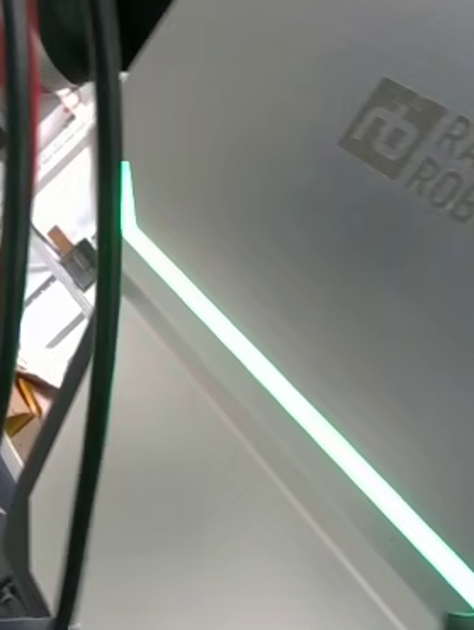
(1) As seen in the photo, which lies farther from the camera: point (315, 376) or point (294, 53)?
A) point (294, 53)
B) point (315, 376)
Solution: A
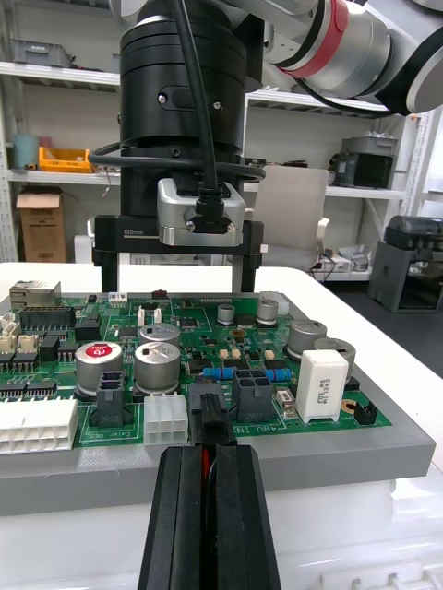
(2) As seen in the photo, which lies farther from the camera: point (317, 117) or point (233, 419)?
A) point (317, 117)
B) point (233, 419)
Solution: A
